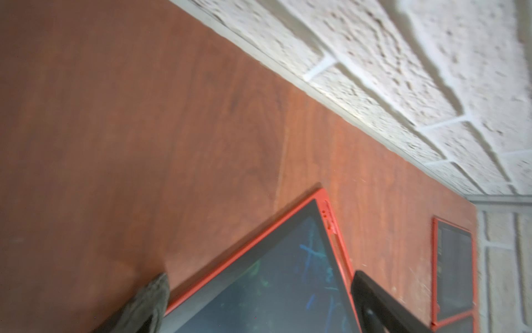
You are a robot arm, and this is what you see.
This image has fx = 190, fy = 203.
> How far should the end effector advance along its axis to be level with the red strip at (341,247)?
About 6.0 cm, forward only.
> Relative to where the hand is now, is the red strip at (341,247) left or right?
Confirmed: right.
